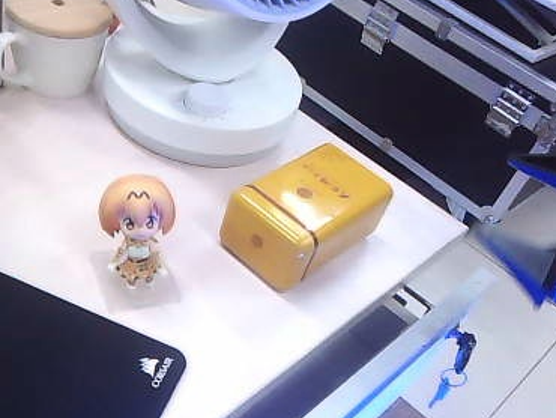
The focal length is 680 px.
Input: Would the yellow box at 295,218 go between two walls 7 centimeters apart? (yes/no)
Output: no
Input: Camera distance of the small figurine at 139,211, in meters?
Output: 0.480 meters or so.
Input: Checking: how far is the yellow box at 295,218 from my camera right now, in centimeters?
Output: 55.0 centimeters.
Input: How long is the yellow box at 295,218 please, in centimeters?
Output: Roughly 14.3 centimeters.
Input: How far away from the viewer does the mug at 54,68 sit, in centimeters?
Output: Roughly 66.9 centimeters from the viewpoint.
